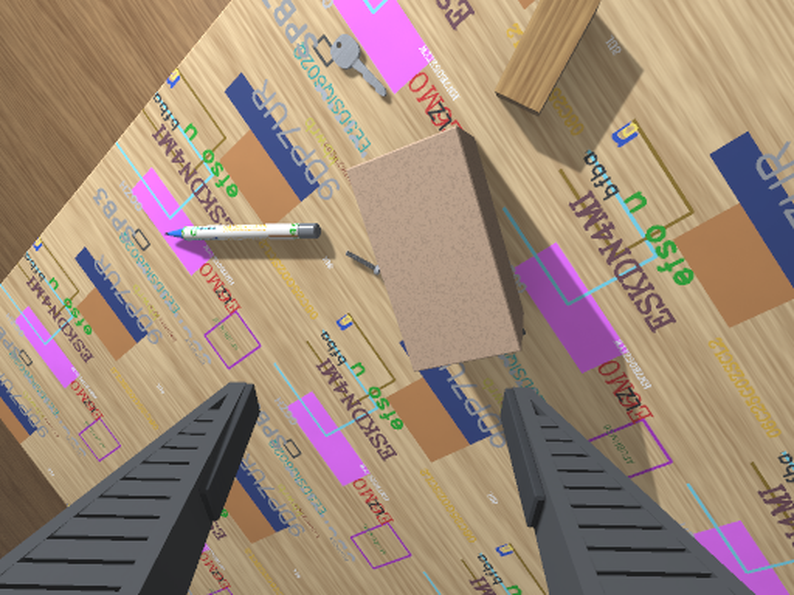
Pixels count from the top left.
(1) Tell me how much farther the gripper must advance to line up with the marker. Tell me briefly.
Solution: 233mm from the fingertips.
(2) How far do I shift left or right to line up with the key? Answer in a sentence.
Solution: It's 30mm to the left.
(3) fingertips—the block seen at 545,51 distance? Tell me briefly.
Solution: Around 228mm to the block seen at 545,51.
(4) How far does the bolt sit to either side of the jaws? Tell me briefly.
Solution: 24mm to the left to line up with the bolt.
